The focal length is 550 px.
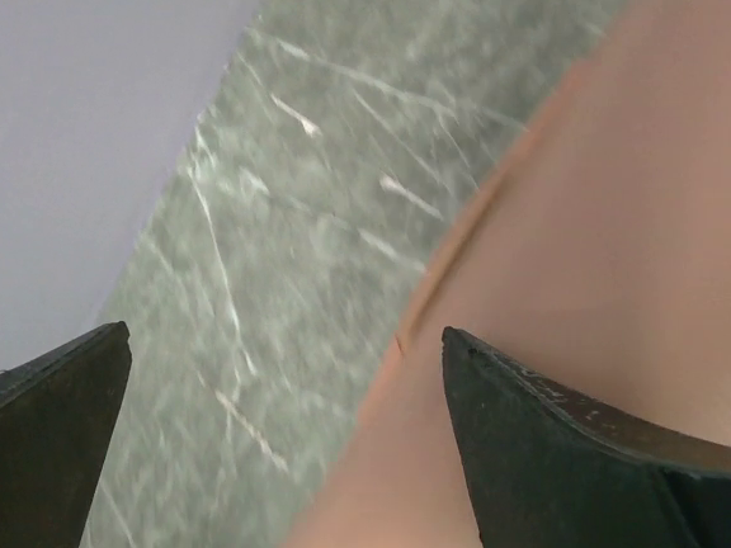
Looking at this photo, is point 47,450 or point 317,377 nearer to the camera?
point 47,450

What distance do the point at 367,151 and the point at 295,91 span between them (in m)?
0.07

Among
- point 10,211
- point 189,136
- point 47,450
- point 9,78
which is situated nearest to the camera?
point 47,450

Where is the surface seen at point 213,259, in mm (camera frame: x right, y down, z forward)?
(-124, -12, 436)

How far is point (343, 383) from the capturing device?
0.40 meters

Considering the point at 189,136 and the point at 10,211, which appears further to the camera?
the point at 189,136

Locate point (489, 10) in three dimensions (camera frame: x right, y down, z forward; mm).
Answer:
(77, -165, 350)

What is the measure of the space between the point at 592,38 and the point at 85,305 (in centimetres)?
43.7

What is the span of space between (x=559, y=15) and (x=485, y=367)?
290 mm

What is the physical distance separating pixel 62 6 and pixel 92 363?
0.890 ft

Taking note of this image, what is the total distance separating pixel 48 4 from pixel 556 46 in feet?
0.97

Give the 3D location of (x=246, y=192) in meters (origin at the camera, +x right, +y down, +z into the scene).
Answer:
(-0.093, -0.064, 0.420)

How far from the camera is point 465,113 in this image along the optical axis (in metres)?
0.36

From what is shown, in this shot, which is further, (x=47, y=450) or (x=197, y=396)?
(x=197, y=396)

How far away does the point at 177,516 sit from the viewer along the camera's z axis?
469mm

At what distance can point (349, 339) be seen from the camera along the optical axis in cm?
39.9

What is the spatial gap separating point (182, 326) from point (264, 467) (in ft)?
0.44

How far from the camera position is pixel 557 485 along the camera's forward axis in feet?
0.28

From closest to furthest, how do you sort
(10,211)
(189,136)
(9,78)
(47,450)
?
(47,450) < (9,78) < (10,211) < (189,136)

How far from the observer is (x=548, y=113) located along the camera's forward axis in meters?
0.34

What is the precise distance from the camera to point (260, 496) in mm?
436

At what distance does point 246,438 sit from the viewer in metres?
0.44

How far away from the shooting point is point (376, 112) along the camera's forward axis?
37.9 centimetres
